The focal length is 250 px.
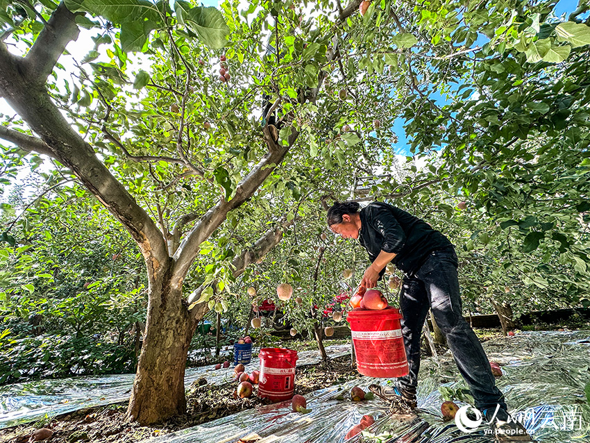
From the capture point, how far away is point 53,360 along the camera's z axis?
4.51m

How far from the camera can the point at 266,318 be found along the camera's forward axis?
791 centimetres

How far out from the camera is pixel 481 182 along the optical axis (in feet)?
6.85

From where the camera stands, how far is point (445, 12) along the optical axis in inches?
53.2

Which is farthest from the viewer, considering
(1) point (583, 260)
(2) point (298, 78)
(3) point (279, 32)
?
(1) point (583, 260)

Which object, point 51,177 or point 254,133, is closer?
point 254,133

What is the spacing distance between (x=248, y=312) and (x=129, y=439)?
4465mm

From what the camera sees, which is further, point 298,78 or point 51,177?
point 51,177

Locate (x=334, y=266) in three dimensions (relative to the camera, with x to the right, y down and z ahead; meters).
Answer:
(0.61, 0.71, 3.87)

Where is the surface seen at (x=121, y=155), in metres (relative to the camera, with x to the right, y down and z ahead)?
(-1.60, -0.61, 2.30)

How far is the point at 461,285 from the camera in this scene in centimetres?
529

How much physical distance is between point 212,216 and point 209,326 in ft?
26.6

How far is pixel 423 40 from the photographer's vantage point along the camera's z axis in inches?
90.7

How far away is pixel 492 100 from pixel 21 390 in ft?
20.8

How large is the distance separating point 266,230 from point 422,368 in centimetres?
279

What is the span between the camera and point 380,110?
327 cm

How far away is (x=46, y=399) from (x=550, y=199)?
593 centimetres

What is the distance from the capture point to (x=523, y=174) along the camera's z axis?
6.13 ft

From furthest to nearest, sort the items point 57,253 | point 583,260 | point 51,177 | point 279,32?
1. point 57,253
2. point 51,177
3. point 583,260
4. point 279,32

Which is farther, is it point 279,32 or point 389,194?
point 389,194

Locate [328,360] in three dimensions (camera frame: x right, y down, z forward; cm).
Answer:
(69, 282, 506)

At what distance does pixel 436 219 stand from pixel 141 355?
174 inches

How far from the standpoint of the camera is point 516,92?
1561 millimetres
